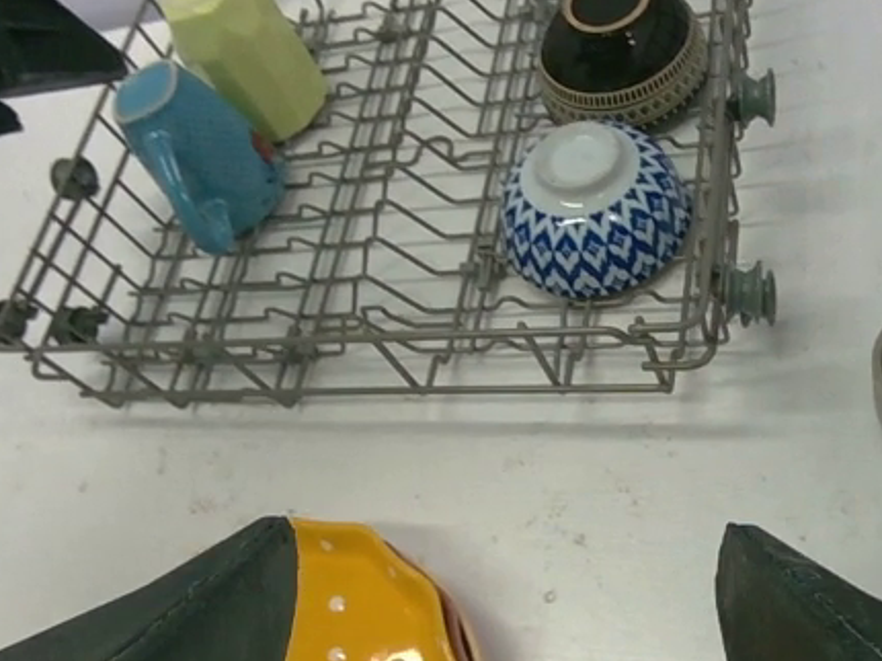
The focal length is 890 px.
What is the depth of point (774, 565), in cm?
11.7
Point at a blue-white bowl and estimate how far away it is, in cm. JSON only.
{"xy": [595, 200], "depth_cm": 49.1}
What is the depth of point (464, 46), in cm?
66.9
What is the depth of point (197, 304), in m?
0.635
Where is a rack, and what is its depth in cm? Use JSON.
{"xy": [366, 302], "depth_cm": 58.6}
